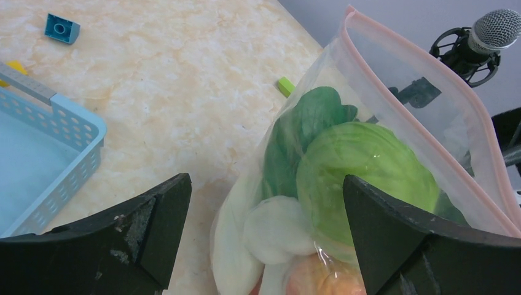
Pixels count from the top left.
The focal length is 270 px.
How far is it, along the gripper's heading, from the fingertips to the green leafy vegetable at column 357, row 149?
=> 1.2 centimetres
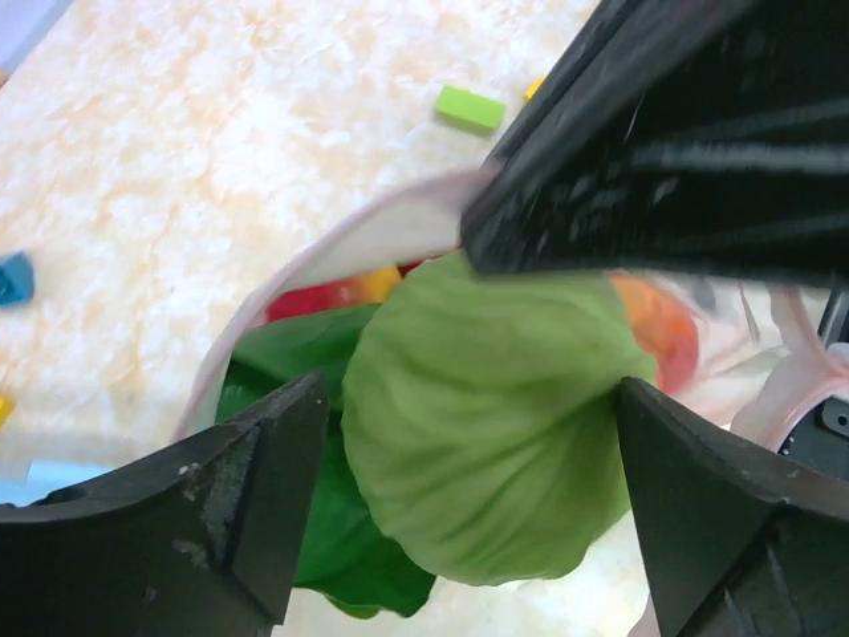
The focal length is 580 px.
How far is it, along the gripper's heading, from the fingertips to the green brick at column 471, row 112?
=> 35.0 centimetres
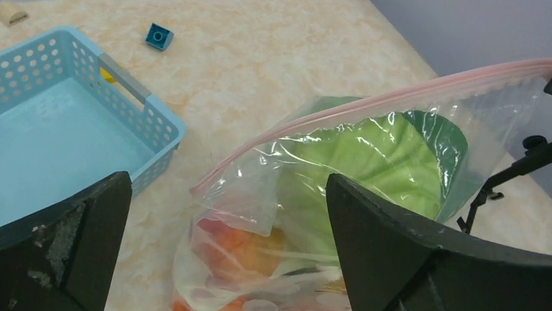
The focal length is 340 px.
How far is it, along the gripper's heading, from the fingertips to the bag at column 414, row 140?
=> 3.0 centimetres
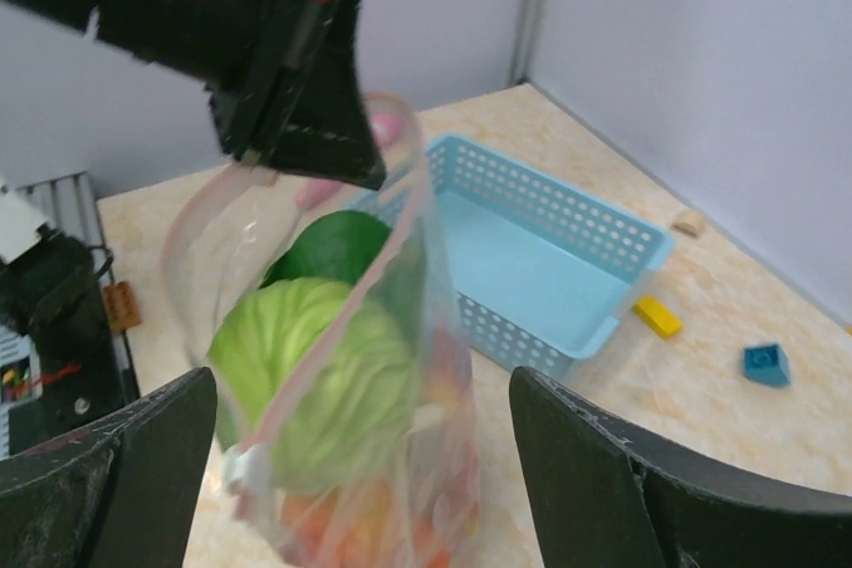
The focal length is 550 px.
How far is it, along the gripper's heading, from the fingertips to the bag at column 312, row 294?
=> 7.2 centimetres
